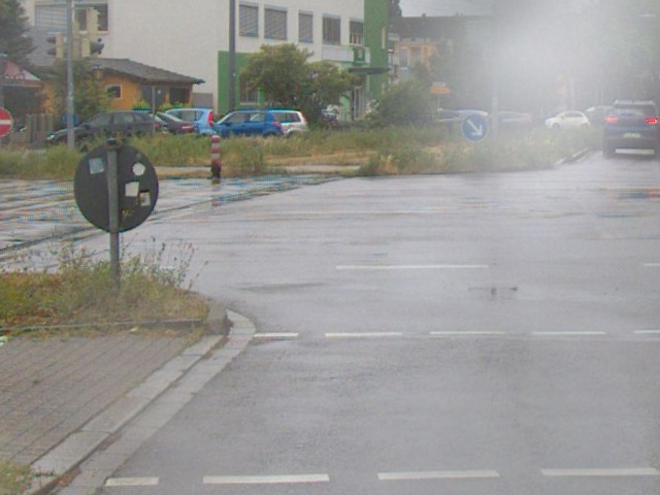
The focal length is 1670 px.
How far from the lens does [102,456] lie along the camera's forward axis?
725 cm

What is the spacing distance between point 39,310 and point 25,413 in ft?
10.5

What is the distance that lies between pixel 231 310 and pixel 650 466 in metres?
4.77

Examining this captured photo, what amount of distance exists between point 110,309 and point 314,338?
1.49 meters

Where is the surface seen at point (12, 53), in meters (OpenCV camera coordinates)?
(-13.07, -7.72, 69.92)

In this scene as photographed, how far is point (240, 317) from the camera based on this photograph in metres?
11.8

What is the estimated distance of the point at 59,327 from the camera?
35.6 feet

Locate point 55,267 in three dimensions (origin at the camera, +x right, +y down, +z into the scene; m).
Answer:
(-1.85, 0.12, 11.54)

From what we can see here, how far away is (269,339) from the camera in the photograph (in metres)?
10.8

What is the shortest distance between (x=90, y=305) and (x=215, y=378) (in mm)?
2336

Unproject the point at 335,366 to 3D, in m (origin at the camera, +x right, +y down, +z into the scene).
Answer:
(0.04, 0.65, 9.69)

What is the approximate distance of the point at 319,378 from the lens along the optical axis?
9.39 m

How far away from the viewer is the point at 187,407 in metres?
8.54

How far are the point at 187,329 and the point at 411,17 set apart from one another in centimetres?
2544

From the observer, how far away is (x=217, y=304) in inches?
454

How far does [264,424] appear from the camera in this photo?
26.3 feet

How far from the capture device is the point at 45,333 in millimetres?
10816
